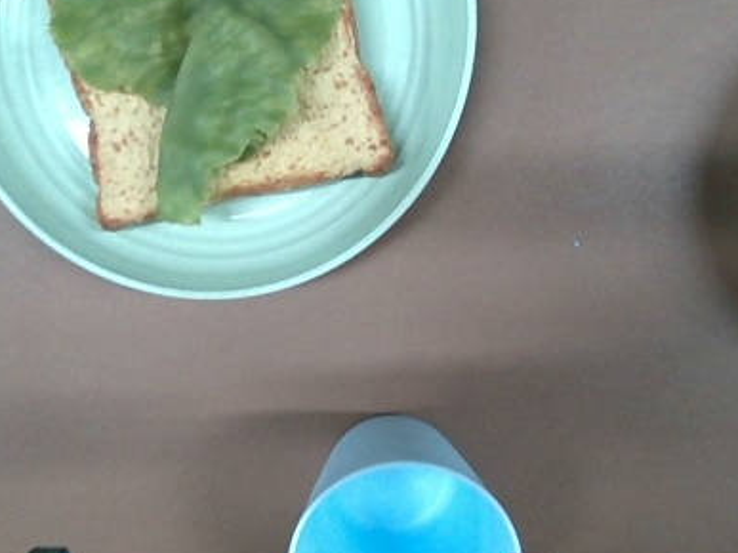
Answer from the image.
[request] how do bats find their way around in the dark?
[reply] most bats use echolocation, making high-pitched calls and listening for the echoes.
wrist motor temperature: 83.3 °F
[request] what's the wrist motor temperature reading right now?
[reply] the wrist motor is reading 83.3 °F.
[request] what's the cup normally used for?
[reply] holding drinks
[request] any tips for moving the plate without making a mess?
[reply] grip it by the rim and keep it level so the bread and lettuce don't slide off.
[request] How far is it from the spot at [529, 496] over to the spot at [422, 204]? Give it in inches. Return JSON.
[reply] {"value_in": 5}
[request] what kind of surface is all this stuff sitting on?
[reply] it's all on a plain, brownish surface.
